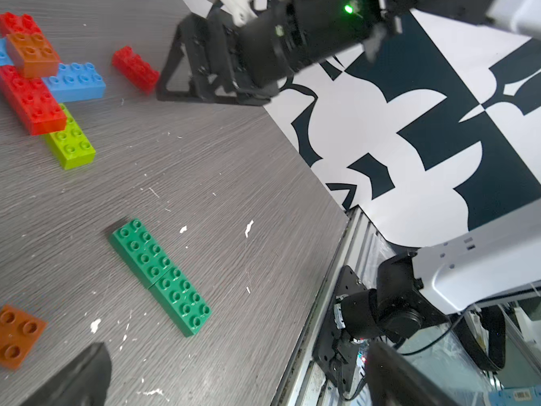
With 10 cm more along my pointing direction, would I still be short of the orange-brown square brick near (3, 345)? Return JSON.

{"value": false}

what's the side-to-side gap from the fingers to the orange-brown square brick near (3, 345)
[cm] Roughly is fine. Return JSON. Count left as positive.

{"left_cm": 16}

